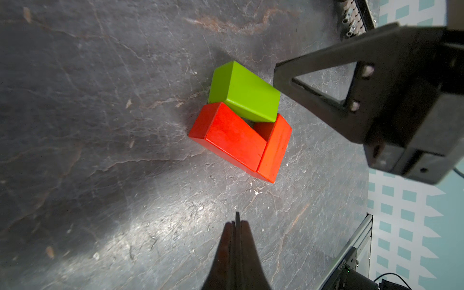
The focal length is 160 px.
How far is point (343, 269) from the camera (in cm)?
38.1
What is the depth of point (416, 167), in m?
0.088
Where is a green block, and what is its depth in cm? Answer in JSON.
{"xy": [252, 98], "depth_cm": 13.3}
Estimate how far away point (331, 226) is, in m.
0.340
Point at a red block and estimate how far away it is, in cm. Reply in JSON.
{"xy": [220, 131], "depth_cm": 11.5}
